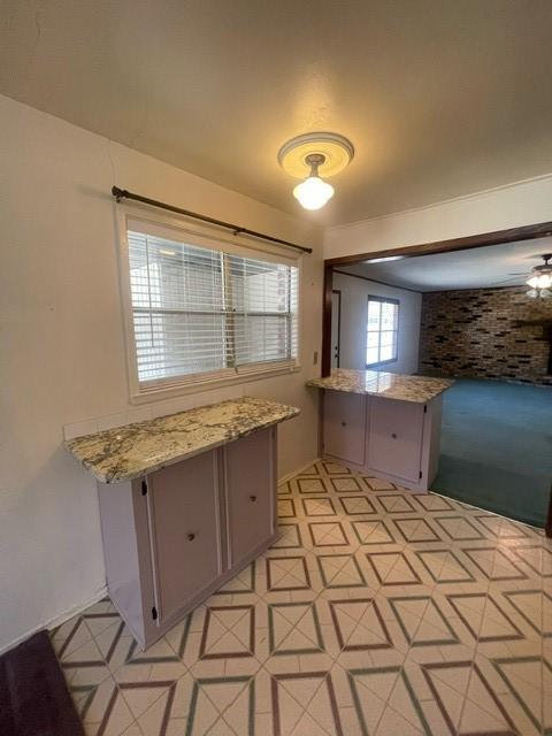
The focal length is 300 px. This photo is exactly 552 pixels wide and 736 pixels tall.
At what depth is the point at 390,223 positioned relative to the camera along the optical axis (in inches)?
100

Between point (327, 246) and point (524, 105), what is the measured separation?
1769 mm

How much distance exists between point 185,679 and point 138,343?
61.0 inches

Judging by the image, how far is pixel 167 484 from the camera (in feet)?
4.60

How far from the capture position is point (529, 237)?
1991 millimetres

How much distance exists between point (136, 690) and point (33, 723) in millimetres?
333

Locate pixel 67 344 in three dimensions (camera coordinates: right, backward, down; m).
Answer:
(-0.99, -1.45, -0.11)

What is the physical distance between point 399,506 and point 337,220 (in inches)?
97.1

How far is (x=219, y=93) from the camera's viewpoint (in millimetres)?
1209

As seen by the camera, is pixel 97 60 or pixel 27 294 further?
pixel 27 294

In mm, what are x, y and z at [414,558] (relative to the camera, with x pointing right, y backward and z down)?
(865, -1896, 1187)

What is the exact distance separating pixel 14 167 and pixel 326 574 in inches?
98.8

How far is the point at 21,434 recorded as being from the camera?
1.35m

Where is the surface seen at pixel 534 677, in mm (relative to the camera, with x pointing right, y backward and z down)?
(1058, -1246, 1270)

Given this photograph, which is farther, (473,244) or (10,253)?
(473,244)

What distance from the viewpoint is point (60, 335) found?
4.67ft

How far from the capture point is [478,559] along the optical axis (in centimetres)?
189

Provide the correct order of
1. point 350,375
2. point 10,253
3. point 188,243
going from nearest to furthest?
point 10,253, point 188,243, point 350,375

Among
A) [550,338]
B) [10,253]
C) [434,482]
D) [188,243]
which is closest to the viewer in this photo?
[10,253]

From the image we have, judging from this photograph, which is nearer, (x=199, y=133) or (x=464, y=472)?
(x=199, y=133)

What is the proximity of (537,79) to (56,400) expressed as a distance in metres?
2.37

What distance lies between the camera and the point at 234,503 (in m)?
1.74

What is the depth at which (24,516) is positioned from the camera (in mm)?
1371
